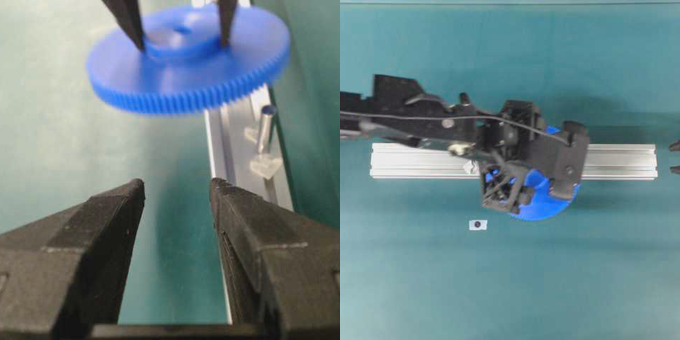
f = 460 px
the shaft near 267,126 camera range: 34.2 cm.
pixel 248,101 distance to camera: 42.7 cm.
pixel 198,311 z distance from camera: 34.2 cm.
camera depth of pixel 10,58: 50.8 cm.
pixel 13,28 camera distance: 53.4 cm.
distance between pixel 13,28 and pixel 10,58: 4.8 cm.
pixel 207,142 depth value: 42.0 cm.
